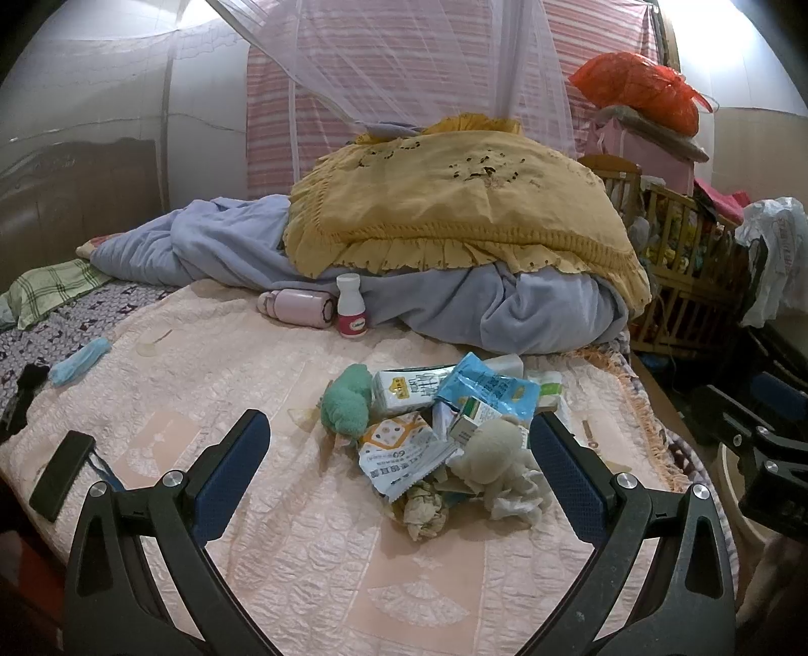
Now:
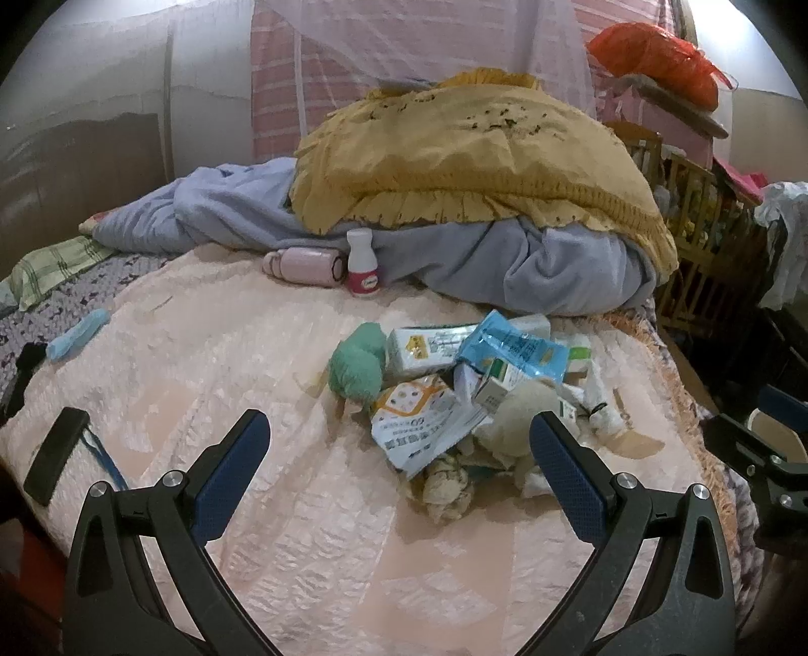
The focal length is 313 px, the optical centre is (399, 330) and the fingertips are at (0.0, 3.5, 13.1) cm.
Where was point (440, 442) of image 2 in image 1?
[418, 471]
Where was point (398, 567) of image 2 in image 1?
[382, 578]
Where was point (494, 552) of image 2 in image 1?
[467, 565]
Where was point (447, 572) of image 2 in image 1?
[425, 582]
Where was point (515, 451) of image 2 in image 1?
[483, 480]
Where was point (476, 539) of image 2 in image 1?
[450, 554]
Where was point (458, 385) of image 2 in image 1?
[436, 421]
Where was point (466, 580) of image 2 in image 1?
[442, 588]
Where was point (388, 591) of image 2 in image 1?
[374, 598]
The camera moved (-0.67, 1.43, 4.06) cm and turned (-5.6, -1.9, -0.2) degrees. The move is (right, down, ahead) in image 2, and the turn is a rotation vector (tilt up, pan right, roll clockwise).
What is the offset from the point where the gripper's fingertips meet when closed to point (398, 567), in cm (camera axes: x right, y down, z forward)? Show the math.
In image 1: (382, 578)
Lens distortion: too large to triangulate
Depth ~ 17.7 cm
Right of the camera ~ -0.1 cm
Down from the camera ~ 17.2 cm
From the fingertips = (right, down, depth) - fingertips = (-0.1, 17.2, 17.7) - (0.0, 3.5, 13.1) = (-0.1, 13.7, 4.6) cm
If I closed now, would that point be between the fingertips? no
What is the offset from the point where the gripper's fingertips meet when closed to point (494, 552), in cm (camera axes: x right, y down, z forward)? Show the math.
In image 1: (467, 565)
Lens distortion: too large to triangulate
Depth ~ 18.1 cm
Right of the camera ~ 7.1 cm
Down from the camera ~ 16.6 cm
From the fingertips = (right, down, depth) - fingertips = (7.1, 16.6, 18.1) - (0.0, 3.5, 13.1) = (7.1, 13.1, 5.0) cm
If I closed now, would that point be between the fingertips? no
